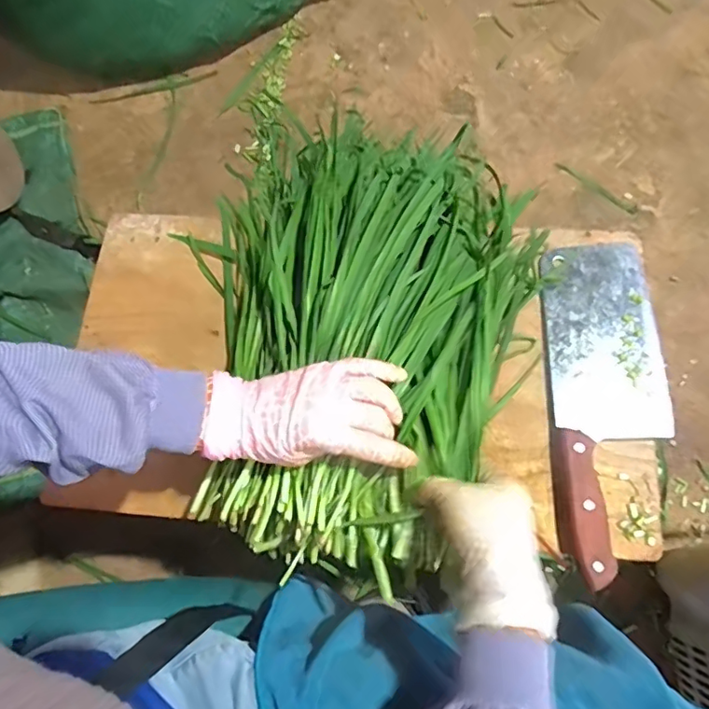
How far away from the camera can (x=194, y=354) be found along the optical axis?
524 mm

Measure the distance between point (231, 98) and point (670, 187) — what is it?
770 mm

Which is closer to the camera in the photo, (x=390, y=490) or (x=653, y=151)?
(x=390, y=490)

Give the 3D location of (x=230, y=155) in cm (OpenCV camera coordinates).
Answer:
(-21.7, -35.0, 95.5)

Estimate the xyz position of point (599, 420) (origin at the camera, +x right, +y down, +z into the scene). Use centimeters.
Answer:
(21.0, 5.6, 46.6)

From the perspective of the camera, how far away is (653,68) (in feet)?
3.13

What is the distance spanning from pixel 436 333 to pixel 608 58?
2.754 feet

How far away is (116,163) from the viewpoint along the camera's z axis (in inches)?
37.20

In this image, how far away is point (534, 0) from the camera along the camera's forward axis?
3.411ft

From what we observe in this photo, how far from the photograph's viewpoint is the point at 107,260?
55.6 cm

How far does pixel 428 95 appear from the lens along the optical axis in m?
0.98

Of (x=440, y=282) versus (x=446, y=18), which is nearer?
(x=440, y=282)

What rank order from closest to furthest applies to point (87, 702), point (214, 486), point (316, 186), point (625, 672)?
point (87, 702) < point (625, 672) < point (214, 486) < point (316, 186)

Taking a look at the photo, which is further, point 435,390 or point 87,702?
point 435,390

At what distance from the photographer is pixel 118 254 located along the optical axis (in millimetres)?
558

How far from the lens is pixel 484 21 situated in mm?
1018

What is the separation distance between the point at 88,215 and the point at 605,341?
2.746 feet

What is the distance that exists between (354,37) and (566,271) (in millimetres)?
746

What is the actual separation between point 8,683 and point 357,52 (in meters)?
1.07

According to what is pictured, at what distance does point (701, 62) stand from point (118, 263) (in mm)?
1030

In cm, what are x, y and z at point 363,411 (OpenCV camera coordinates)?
(0.6, 4.0, 37.6)

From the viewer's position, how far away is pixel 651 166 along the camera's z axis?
903 millimetres

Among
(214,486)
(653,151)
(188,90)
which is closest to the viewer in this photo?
(214,486)
